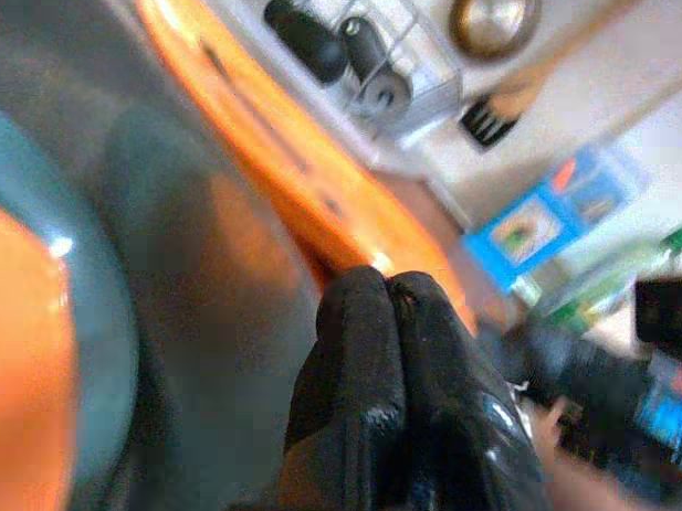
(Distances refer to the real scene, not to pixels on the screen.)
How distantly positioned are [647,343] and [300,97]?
0.294m

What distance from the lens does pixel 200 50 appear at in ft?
0.739

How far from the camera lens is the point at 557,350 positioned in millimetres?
213

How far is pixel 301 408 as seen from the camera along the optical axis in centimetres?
6.4

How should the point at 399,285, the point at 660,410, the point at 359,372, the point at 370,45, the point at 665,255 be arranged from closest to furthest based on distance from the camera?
the point at 359,372, the point at 399,285, the point at 660,410, the point at 370,45, the point at 665,255

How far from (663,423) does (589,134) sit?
0.650 m

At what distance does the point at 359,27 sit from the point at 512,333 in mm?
504

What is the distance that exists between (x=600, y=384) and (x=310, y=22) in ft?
1.100

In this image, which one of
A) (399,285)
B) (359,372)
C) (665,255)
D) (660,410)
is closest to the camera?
(359,372)

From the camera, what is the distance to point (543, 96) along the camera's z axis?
72.3 centimetres

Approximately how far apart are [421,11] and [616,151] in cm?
39.7

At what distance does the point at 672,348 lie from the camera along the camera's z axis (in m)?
0.223

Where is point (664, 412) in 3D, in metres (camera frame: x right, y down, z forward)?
(0.139, 0.067, 0.188)

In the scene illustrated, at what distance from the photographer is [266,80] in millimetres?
293

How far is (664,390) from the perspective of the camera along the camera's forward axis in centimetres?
19.3

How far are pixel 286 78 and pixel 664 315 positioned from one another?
0.998ft

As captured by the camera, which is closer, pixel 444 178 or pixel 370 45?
pixel 370 45

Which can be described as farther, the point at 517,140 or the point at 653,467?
the point at 517,140

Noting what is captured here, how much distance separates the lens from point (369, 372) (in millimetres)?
62

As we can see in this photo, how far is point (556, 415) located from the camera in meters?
0.221

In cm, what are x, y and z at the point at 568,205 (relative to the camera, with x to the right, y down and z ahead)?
(33.4, -7.3, 64.4)

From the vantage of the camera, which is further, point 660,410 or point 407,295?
point 660,410

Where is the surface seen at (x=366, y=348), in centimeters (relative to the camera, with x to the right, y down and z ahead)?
(0.4, 1.4, 6.5)
